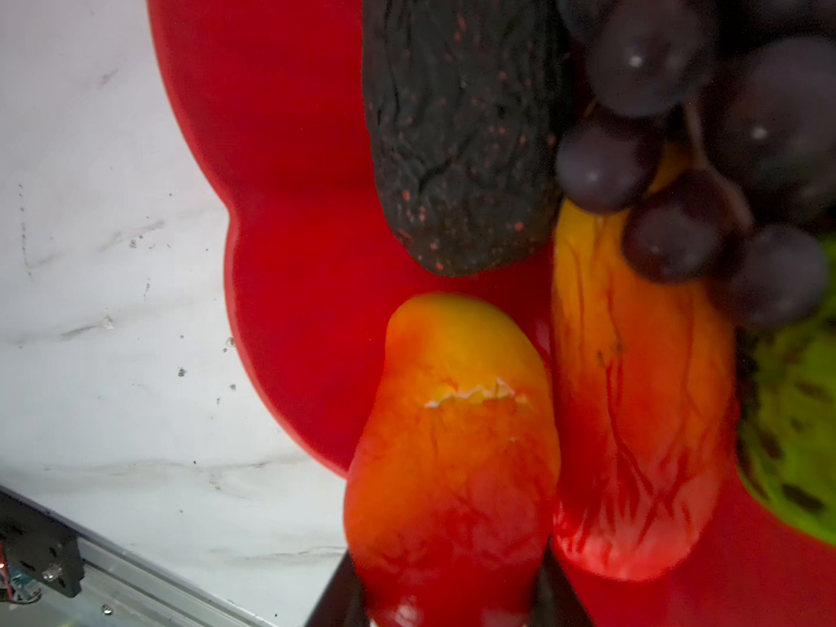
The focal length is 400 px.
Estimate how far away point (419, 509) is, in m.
0.08
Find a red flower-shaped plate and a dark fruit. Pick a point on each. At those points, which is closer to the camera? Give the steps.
Red flower-shaped plate: pixel (819, 619), depth ≈ 10.8 cm
Dark fruit: pixel (468, 87), depth ≈ 7.3 cm
Compare the depths: 7.3 < 10.8
Answer: dark fruit
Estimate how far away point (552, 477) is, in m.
0.09
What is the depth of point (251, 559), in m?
0.24
